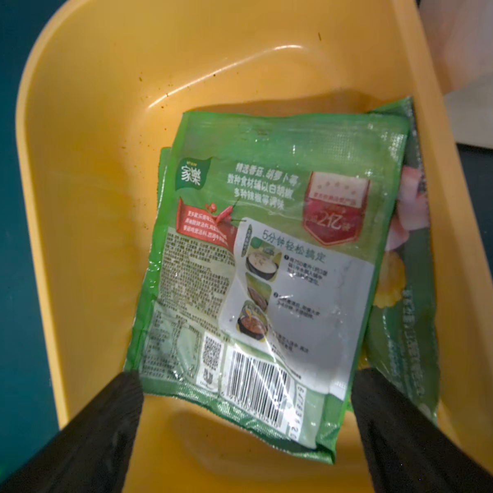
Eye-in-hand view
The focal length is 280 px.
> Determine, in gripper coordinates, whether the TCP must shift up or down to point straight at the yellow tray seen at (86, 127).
Up.
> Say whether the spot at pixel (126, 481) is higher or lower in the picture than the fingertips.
Lower.
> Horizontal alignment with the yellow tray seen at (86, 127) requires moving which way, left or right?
Left.
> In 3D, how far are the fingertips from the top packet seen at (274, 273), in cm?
4.7 cm.
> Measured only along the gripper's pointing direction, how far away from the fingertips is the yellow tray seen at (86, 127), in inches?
4.0 in.
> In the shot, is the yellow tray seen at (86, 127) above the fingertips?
Yes.
